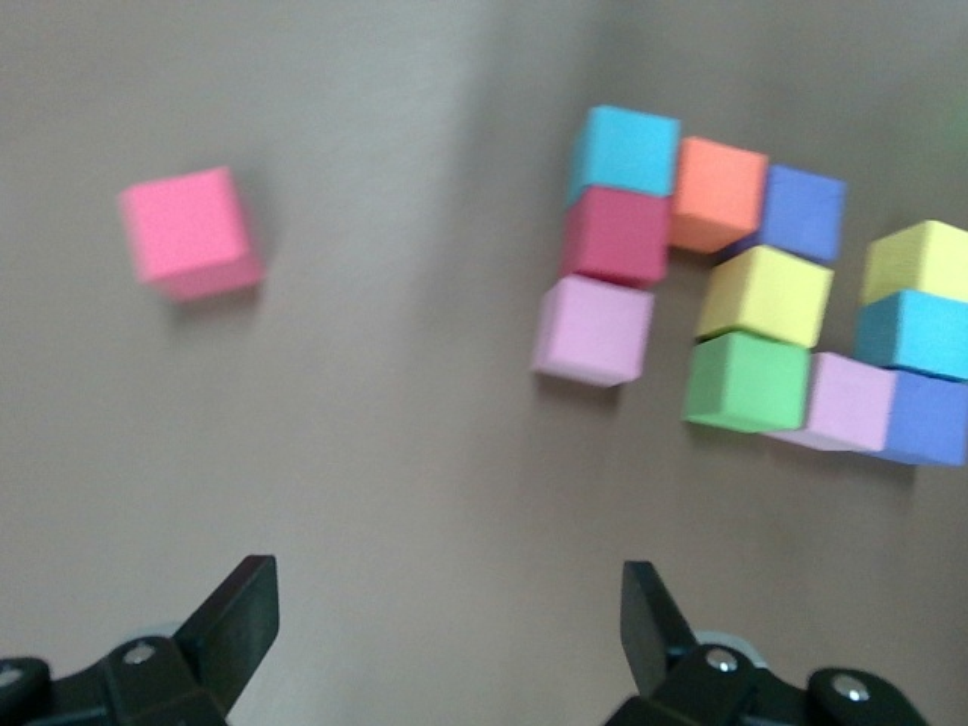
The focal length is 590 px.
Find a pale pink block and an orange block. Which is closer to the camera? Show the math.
Pale pink block: at (192, 250), depth: about 36.9 cm
Orange block: at (720, 180), depth: about 42.5 cm
Compare the depths: 36.9 < 42.5
Closer: pale pink block
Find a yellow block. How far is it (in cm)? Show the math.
Location: (772, 294)
Edges: (710, 286), (824, 312)
Apparent span = sqrt((824 - 710)^2 + (312 - 286)^2) = 117 px
Real span: about 8.4 cm
Depth = focal length * real span / apparent span = 590 * 8.4 / 117 = 42.4 cm
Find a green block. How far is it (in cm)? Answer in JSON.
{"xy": [747, 378], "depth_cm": 41.2}
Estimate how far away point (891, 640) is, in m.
0.47
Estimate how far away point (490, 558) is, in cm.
43.2
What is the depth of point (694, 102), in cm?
49.5
